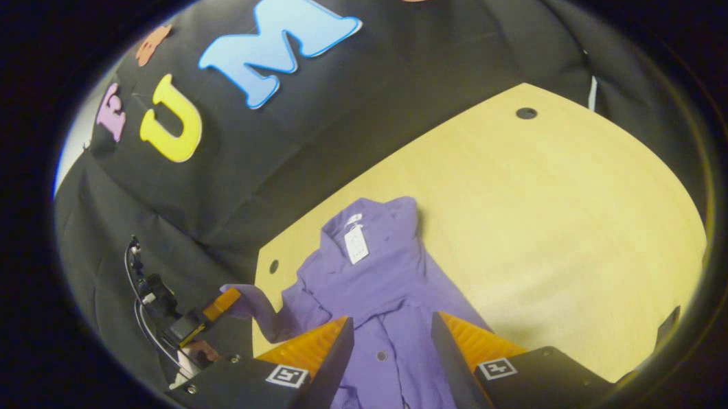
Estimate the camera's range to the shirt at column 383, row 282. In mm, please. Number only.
348
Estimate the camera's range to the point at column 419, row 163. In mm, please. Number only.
519
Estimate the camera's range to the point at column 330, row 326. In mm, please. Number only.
122
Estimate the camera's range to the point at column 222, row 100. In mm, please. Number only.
433
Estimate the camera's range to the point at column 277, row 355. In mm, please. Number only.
80
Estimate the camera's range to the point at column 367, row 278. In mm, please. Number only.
380
